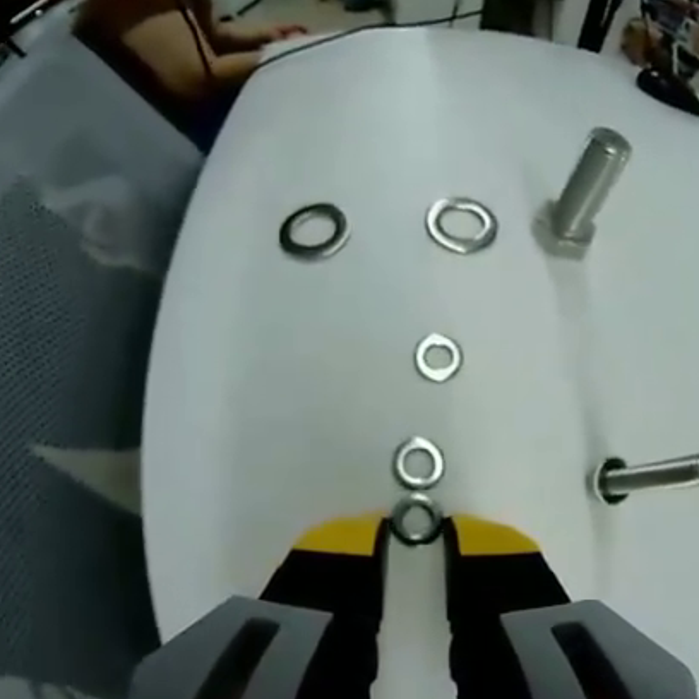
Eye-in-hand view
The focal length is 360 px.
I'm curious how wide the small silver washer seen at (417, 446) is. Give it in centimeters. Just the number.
1.8
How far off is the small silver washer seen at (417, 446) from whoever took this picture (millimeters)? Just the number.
133
